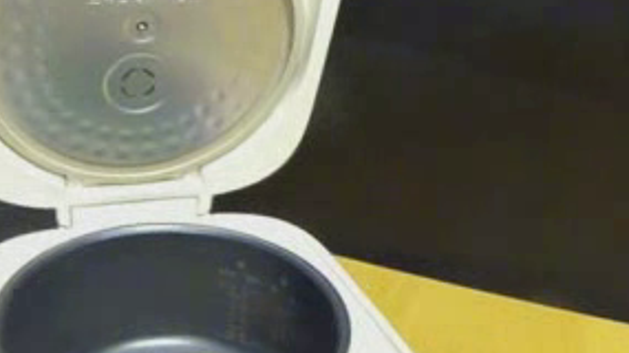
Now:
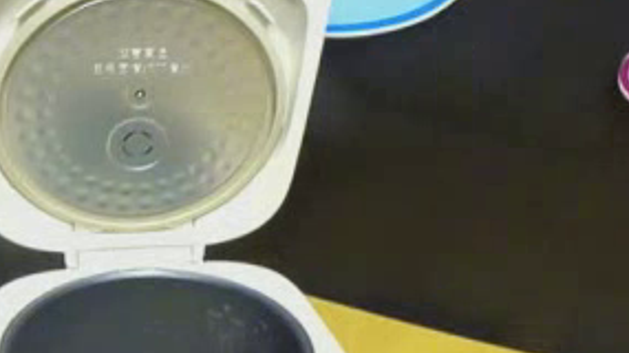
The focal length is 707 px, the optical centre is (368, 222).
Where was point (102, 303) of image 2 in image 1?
[101, 264]
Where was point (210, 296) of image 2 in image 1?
[223, 253]
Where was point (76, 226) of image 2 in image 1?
[68, 178]
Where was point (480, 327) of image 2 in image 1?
[499, 281]
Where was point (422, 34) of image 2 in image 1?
out of view
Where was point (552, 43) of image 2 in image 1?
out of view
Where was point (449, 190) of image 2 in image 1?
[472, 134]
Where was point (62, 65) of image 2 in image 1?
out of view
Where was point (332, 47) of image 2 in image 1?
out of view
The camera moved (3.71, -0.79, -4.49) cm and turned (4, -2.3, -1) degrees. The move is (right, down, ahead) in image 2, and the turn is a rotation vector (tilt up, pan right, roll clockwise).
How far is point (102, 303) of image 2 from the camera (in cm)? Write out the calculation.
Match in image 1: (101, 264)
Lens distortion: too large to triangulate
Estimated depth: about 48.7 cm
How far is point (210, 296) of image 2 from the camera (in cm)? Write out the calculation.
Match in image 1: (223, 253)
Lens distortion: too large to triangulate
Estimated depth: about 51.3 cm
